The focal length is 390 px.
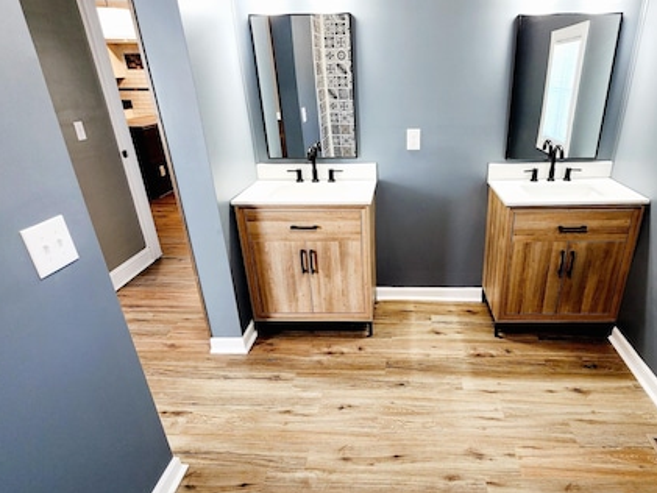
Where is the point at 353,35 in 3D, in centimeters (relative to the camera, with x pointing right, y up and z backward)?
(17, 121, -230)

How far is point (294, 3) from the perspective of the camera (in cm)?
230

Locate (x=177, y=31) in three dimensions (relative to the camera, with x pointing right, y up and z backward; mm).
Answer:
(-621, 922, -1857)

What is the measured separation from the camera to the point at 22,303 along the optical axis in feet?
3.51

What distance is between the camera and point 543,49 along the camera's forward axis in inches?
83.0

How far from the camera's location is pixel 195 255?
7.54 feet

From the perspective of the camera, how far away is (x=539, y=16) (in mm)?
2046

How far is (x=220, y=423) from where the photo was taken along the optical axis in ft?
6.49

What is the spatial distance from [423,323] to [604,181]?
1474 mm

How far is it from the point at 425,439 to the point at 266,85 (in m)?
2.16

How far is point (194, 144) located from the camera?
2044 millimetres

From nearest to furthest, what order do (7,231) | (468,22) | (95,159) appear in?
1. (7,231)
2. (468,22)
3. (95,159)

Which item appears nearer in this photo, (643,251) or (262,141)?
(643,251)

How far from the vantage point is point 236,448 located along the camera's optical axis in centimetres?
183

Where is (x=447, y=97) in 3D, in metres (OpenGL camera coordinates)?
(0.74, 0.90, -2.30)

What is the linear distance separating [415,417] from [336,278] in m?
0.89

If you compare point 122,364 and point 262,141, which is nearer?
point 122,364

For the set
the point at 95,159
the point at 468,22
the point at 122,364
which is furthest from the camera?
the point at 95,159

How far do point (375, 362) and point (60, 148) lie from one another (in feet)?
5.67

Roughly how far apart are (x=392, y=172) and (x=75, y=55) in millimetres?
2317

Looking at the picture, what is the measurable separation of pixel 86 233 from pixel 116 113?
8.27ft

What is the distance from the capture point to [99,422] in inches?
51.0

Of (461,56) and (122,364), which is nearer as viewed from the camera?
(122,364)
